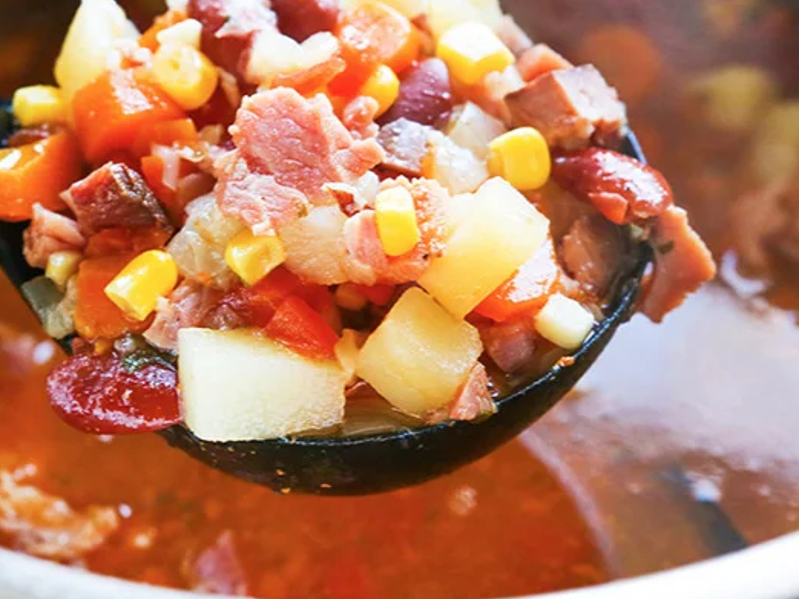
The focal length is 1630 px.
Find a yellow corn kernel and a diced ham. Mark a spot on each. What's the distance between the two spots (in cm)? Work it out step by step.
Yellow corn kernel: pixel (143, 284), depth ≈ 20.9 cm
Diced ham: pixel (287, 158), depth ≈ 20.6 cm
Difference in the image plane ≈ 2.4 cm
Depth difference = 20.9 - 20.6 = 0.3 cm
Distance = √(difference in the image plane² + depth difference²) = √(2.4² + 0.3²) = 2.4 cm
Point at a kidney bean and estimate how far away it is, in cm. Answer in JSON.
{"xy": [114, 394], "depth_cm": 21.1}
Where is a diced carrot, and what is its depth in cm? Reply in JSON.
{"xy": [23, 178], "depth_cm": 22.8}
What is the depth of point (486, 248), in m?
0.203
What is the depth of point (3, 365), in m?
0.290
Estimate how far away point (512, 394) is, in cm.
21.4
